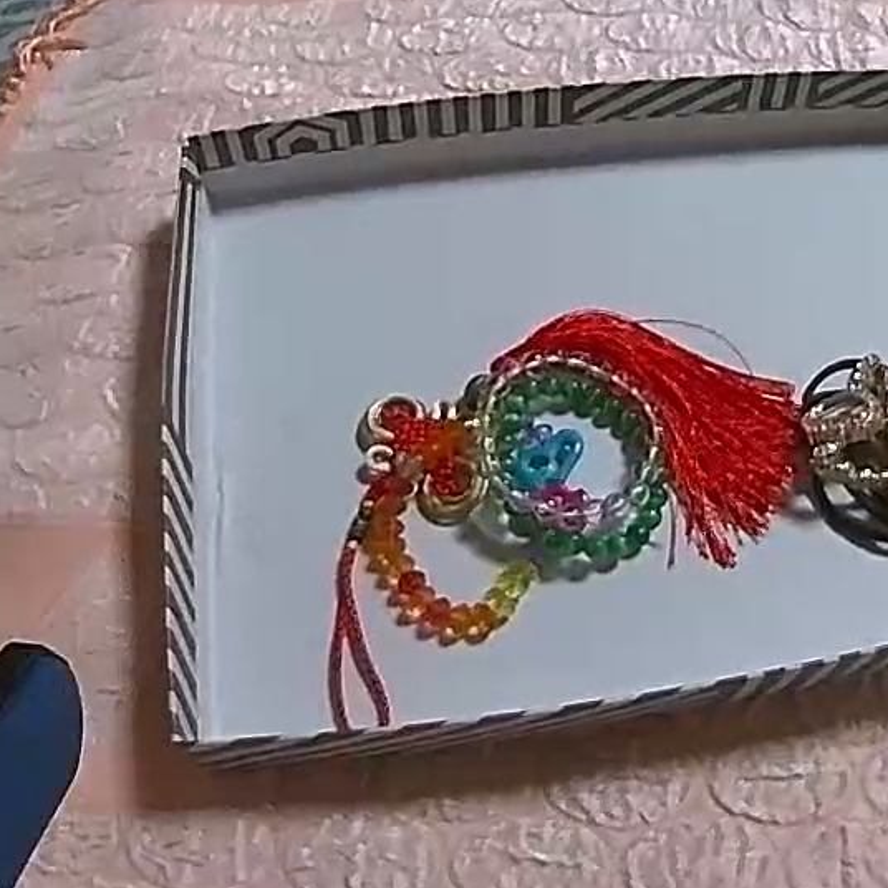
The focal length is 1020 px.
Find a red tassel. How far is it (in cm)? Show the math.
Position in the image: (733, 428)
Endpoints: (570, 313), (783, 503)
Size in the image = √((783 − 570)² + (503 − 313)²) = 285 px
Real size ≈ 9.6 cm
Depth = focal length × real size / size in the image = 1020 × 9.6 / 285 = 34.4 cm
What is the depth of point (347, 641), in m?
0.30
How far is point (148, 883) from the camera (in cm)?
26.0
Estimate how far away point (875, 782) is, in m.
0.28
